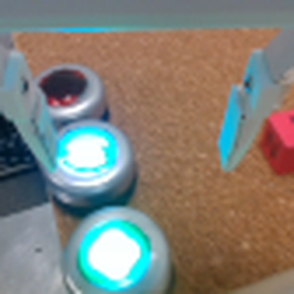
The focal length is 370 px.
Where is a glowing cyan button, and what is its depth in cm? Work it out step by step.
Location: (113, 257)
Opposite edges: (78, 255), (148, 255)
Span in the image = 148 - 78 = 70 px
Physical span ≈ 4.4 cm
Depth = focal length * physical span / span in the image = 370 * 4.4 / 70 = 23.3 cm
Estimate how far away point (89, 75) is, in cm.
32.1
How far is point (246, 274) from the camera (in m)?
0.250
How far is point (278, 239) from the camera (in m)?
0.264
